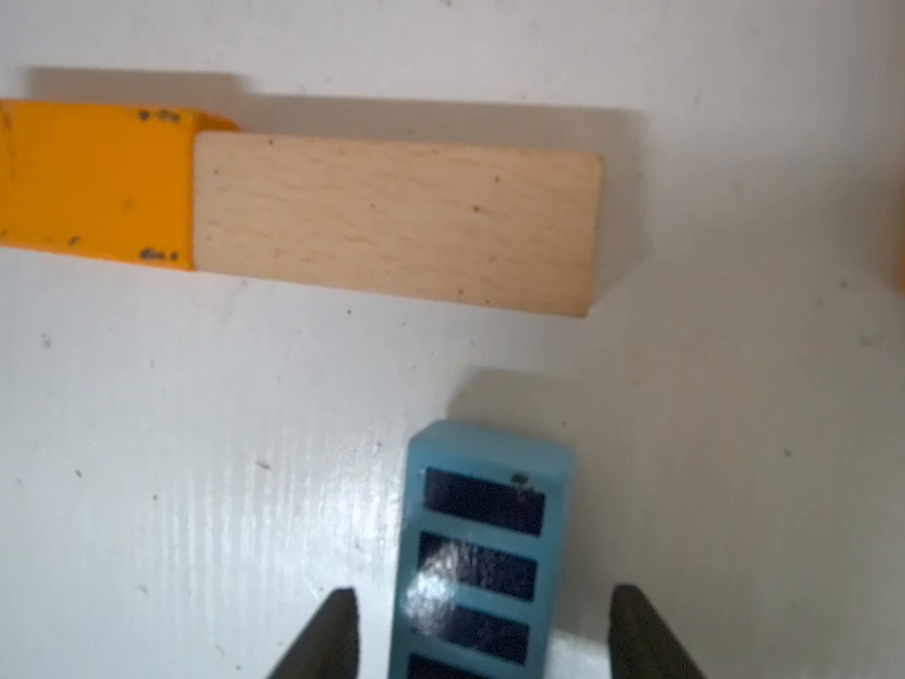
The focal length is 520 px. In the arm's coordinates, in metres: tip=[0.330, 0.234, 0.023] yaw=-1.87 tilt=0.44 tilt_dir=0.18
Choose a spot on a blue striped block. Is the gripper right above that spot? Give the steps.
Blue striped block: at (486, 482)
Where the gripper would land: (478, 625)
Gap right in the picture ≈ 0.003 m
Gap up in the picture ≈ 0.028 m
Picture right, in the arm's axes = (cos(yaw), sin(yaw)) = (cos(-1.87), sin(-1.87)) = (-0.295, -0.956)
Picture up, in the arm's axes = (-sin(yaw), cos(yaw)) = (0.956, -0.295)
Move = gap right * picture right + gap up * picture up = 0.003 * (-0.295, -0.956) + 0.028 * (0.956, -0.295) = (0.026, -0.011) m
Goal = tip + move = (0.330, 0.234) + (0.026, -0.011) = (0.356, 0.223) m
Distance to move = sqrt(0.026^2 + (-0.011)^2) = 0.028 m
Lined up (within 0.02 m)? 0.028 >= 0.02, so no
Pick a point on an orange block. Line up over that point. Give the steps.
Orange block: at (78, 175)
Where the gripper would land: (478, 625)
Gap right in the picture ≈ -0.083 m
Gap up in the picture ≈ 0.078 m
Picture right, in the arm's axes = (cos(yaw), sin(yaw)) = (cos(-1.87), sin(-1.87)) = (-0.295, -0.956)
Picture up, in the arm's axes = (-sin(yaw), cos(yaw)) = (0.956, -0.295)
Move = gap right * picture right + gap up * picture up = -0.083 * (-0.295, -0.956) + 0.078 * (0.956, -0.295) = (0.099, 0.056) m
Goal = tip + move = (0.330, 0.234) + (0.099, 0.056) = (0.429, 0.290) m
Distance to move = sqrt(0.099^2 + 0.056^2) = 0.114 m
Lined up before the move (within 0.02 m)? 0.114 >= 0.02, so no
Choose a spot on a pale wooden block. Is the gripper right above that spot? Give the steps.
Pale wooden block: at (465, 224)
Where the gripper would land: (478, 625)
Gap right in the picture ≈ -0.002 m
Gap up in the picture ≈ 0.068 m
Picture right, in the arm's axes = (cos(yaw), sin(yaw)) = (cos(-1.87), sin(-1.87)) = (-0.295, -0.956)
Picture up, in the arm's axes = (-sin(yaw), cos(yaw)) = (0.956, -0.295)
Move = gap right * picture right + gap up * picture up = -0.002 * (-0.295, -0.956) + 0.068 * (0.956, -0.295) = (0.066, -0.018) m
Goal = tip + move = (0.330, 0.234) + (0.066, -0.018) = (0.396, 0.216) m
Distance to move = sqrt(0.066^2 + (-0.018)^2) = 0.068 m
Lined up (within 0.02 m)? 0.068 >= 0.02, so no
